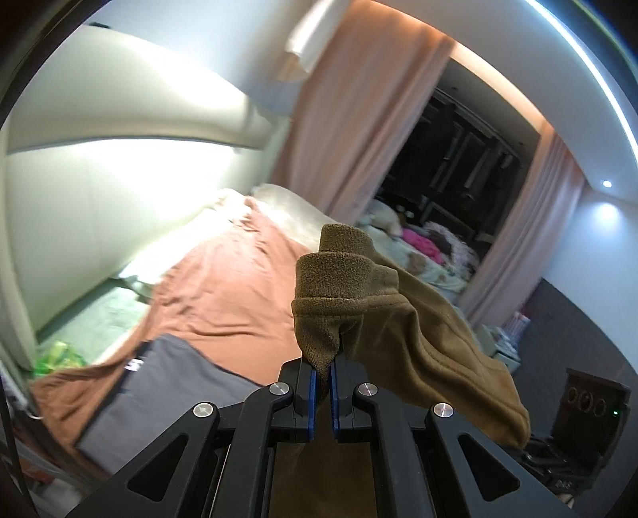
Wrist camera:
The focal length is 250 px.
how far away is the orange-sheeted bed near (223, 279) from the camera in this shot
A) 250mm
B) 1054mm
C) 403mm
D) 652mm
D
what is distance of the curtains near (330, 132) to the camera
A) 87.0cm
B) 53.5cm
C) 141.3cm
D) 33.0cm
C
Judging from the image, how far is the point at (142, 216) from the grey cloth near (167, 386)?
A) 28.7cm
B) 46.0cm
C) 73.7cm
B
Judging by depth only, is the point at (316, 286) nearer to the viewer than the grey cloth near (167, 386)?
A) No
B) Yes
B
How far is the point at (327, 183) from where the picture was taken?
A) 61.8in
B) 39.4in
A
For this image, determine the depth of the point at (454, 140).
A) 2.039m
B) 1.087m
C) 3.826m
A
